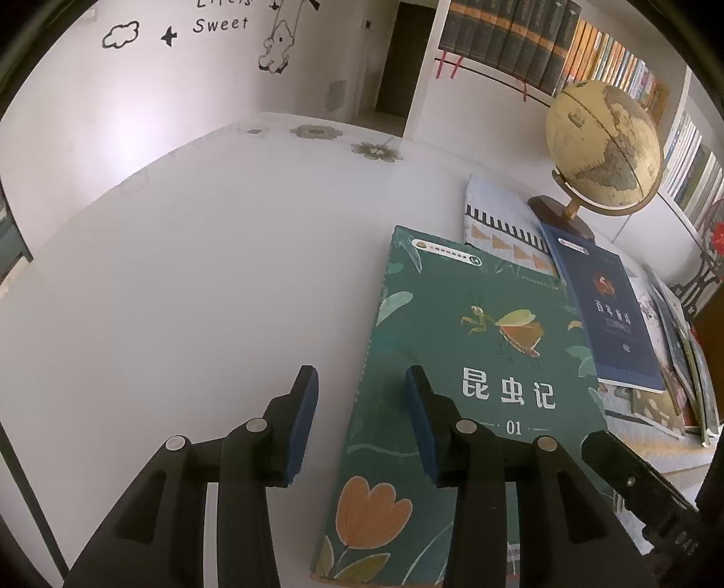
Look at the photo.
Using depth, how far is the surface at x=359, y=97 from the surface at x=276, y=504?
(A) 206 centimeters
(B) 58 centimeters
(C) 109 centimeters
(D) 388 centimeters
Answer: D
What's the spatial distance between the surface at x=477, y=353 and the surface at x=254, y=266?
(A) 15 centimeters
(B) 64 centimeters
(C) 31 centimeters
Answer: A
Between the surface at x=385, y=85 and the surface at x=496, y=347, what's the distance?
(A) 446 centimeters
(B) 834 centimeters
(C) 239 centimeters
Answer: A
